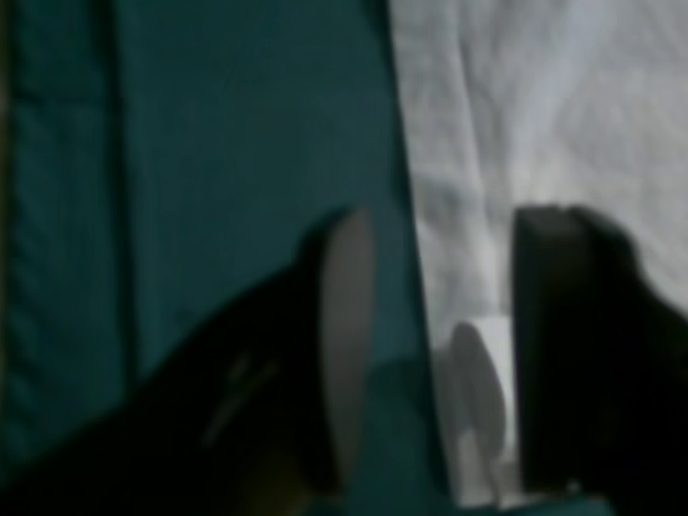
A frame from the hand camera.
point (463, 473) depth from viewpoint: 23 cm
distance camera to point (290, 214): 26 cm
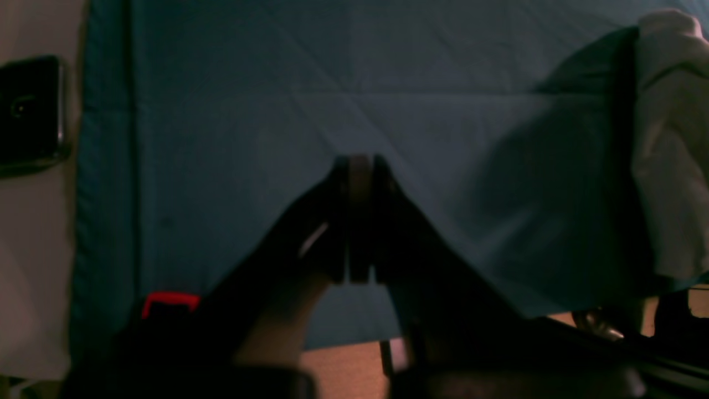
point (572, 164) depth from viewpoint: 24 cm
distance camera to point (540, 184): 23 cm
